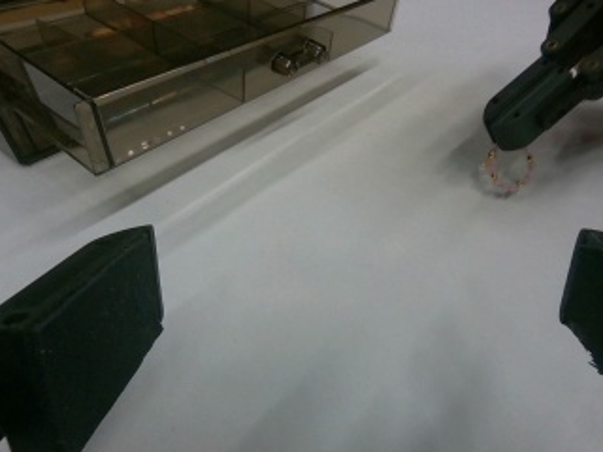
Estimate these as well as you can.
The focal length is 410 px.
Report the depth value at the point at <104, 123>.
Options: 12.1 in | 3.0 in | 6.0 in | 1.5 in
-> 6.0 in
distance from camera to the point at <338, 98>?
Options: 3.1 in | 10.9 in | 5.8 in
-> 10.9 in
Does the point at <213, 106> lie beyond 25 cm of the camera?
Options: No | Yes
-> No
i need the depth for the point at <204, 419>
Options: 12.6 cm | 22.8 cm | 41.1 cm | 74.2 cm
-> 12.6 cm
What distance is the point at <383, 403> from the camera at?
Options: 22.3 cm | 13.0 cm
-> 13.0 cm
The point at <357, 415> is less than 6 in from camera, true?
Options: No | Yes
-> Yes
